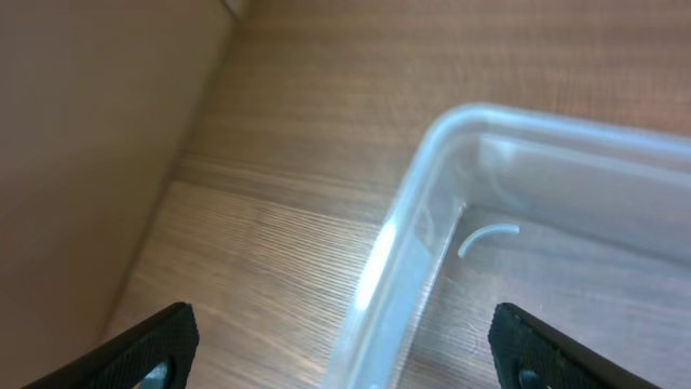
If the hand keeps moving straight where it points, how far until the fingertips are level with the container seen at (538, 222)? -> ~11.1 cm.
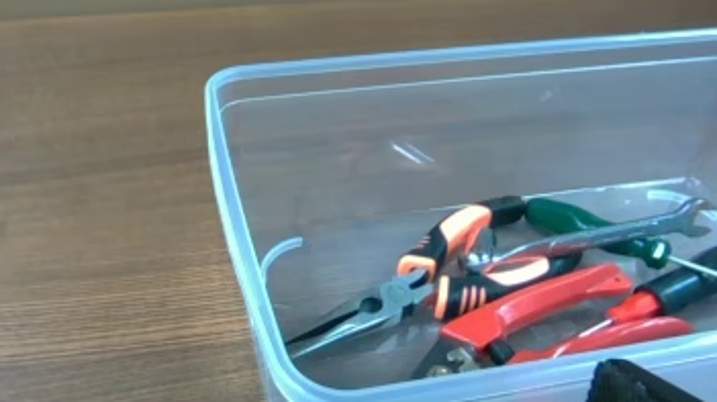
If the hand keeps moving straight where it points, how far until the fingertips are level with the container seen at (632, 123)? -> ~27.7 cm.
